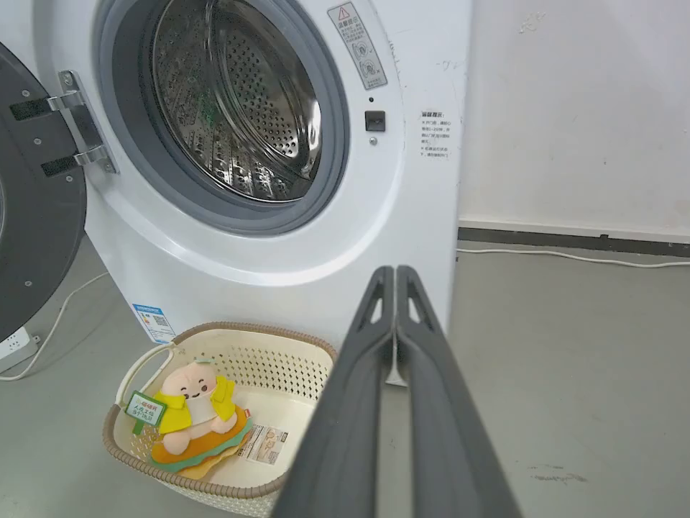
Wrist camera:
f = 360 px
> what depth is point [144, 360] at
Use centimetres. Number only.
56.1
> need distance point [658, 460] to point [632, 298]
Use centimetres. Number only.
39.5
> Say the depth of point [658, 460]. Use centimetres. Number only.
47.9
> Range to point [632, 298], in centimetres? Number only.
74.7
> From where this photo was taken, how far away is point [140, 56], in centimetres? Number only.
48.9
> does point [359, 92] exceed 17 centimetres in distance from the camera
Yes
